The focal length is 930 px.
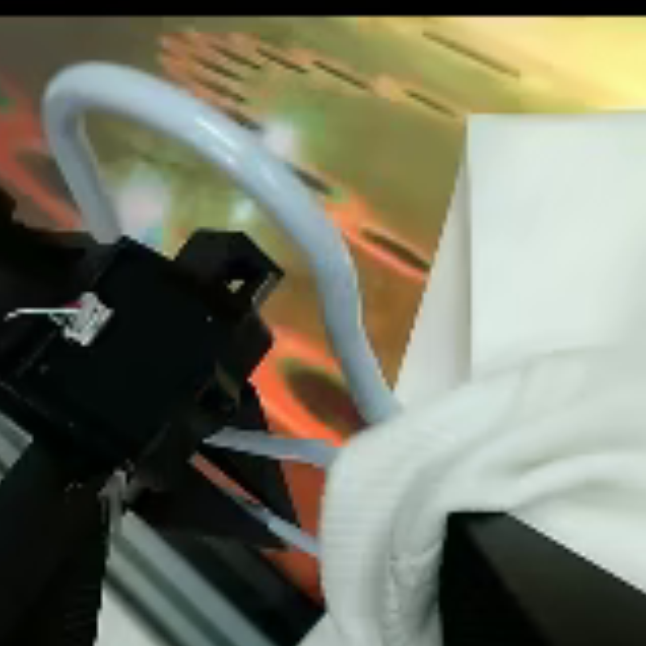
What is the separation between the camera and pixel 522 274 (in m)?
0.488

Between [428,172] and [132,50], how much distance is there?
26.6 cm

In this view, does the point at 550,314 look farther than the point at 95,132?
No

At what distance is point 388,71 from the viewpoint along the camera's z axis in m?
0.600

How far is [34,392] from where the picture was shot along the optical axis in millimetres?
280

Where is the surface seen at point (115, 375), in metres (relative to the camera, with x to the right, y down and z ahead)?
(-0.064, 0.016, 0.282)

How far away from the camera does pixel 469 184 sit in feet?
1.697

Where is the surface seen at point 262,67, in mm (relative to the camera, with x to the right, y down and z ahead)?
(-42, -172, 643)

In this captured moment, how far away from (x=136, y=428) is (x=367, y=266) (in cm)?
30.5

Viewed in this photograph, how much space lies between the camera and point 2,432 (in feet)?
2.037

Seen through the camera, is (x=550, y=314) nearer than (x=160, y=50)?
Yes

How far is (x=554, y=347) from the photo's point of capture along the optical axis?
0.469m

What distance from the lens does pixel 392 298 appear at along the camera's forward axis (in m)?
0.549

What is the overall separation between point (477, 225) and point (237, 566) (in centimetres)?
23.1

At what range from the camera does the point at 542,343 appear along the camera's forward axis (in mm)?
473

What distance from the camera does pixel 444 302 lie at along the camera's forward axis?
51.0 cm

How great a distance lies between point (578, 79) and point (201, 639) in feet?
1.252

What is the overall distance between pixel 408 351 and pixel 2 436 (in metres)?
0.291

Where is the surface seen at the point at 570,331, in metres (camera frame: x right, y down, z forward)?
(0.122, 0.005, 0.470)

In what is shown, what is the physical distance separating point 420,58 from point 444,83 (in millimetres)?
25
